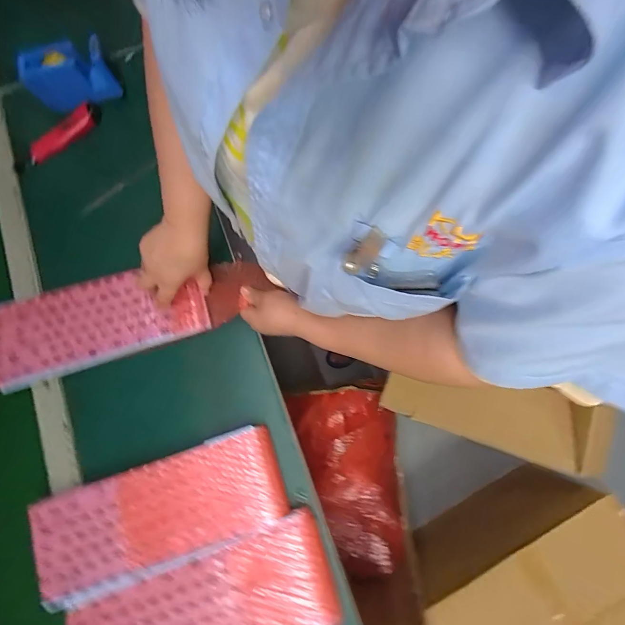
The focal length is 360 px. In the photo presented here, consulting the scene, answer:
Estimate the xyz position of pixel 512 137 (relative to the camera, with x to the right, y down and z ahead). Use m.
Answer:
(0.075, -0.066, 0.131)

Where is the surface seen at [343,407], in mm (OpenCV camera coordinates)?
(90, 272, 1048)

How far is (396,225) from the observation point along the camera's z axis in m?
0.187

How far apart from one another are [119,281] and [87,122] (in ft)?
0.986

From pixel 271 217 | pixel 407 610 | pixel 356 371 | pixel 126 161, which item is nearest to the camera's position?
pixel 271 217

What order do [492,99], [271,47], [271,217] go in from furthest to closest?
[271,217]
[271,47]
[492,99]

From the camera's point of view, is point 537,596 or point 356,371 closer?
point 537,596

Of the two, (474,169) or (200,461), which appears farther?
(200,461)

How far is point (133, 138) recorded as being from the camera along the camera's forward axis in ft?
2.088

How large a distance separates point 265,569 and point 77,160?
69.0 centimetres

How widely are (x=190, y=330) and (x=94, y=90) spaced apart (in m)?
0.447

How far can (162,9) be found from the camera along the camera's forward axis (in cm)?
20.9

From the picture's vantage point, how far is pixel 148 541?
474 millimetres

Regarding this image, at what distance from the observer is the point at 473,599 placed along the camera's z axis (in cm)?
86.0

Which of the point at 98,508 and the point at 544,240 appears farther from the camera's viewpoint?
the point at 98,508

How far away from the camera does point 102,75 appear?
610mm

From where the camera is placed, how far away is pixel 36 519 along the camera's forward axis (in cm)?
49.5

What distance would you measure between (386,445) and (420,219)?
37.80 inches

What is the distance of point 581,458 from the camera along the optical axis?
831 millimetres

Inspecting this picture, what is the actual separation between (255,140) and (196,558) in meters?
0.505

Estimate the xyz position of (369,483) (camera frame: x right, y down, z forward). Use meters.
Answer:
(0.150, 0.448, 0.958)

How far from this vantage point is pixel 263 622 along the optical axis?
44.1 cm

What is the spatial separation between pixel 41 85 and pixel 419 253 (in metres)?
0.704
